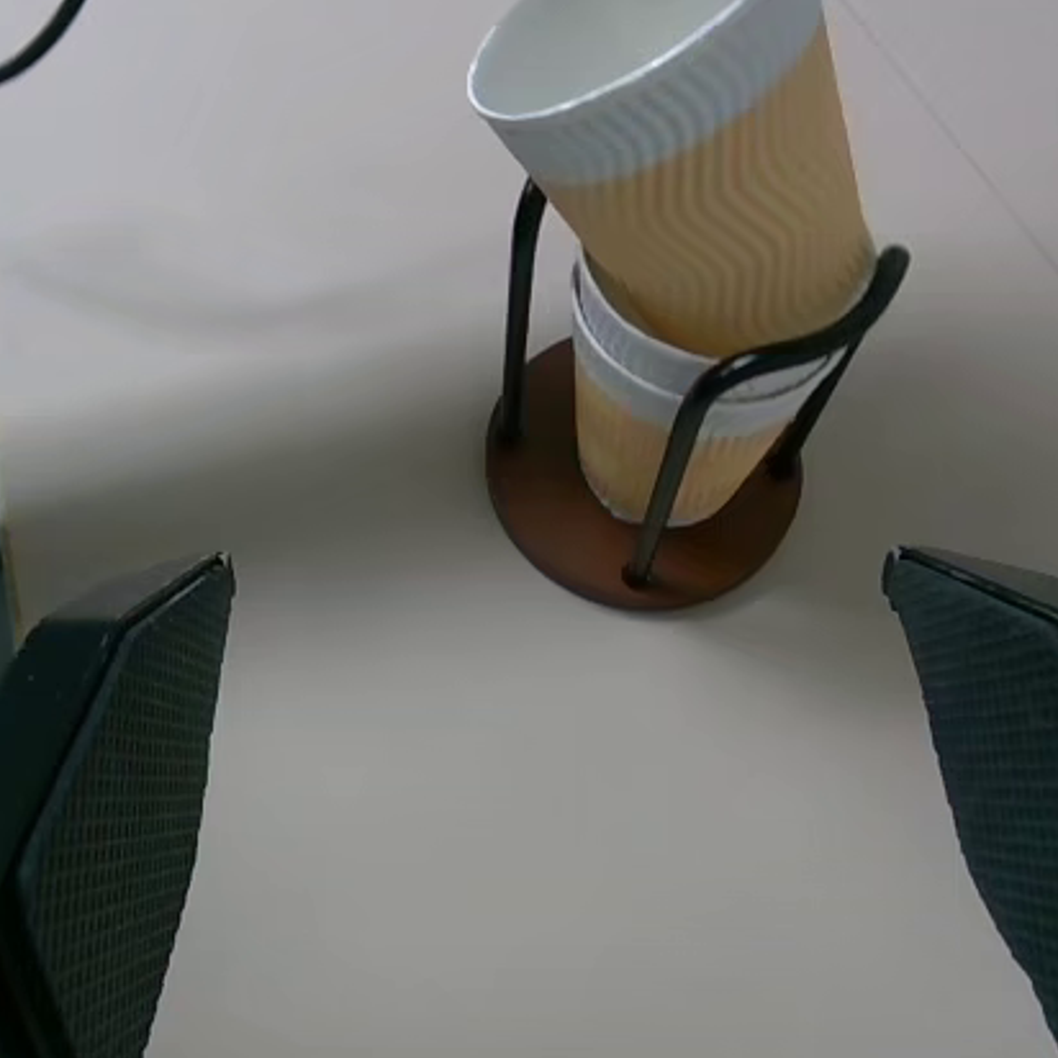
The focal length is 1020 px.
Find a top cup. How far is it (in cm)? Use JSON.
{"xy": [668, 111], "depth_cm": 18.1}
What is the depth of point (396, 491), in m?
0.340
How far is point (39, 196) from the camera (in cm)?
39.9
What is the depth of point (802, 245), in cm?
21.4
